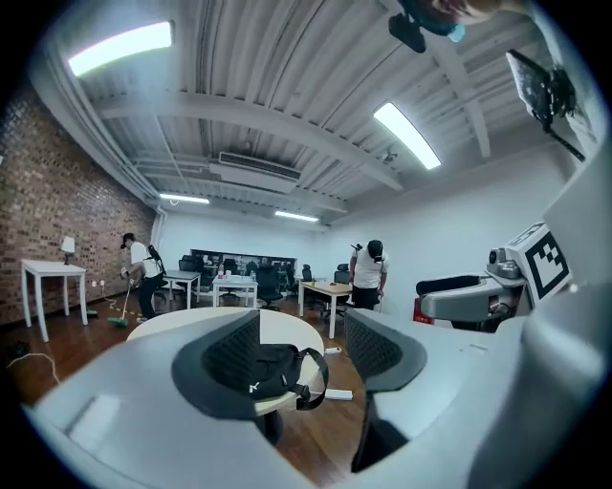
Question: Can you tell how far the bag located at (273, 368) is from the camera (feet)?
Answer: Its depth is about 1.2 feet.

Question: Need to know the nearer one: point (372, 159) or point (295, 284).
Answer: point (372, 159)

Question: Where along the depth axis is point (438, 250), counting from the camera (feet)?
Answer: Somewhere near 6.4 feet.

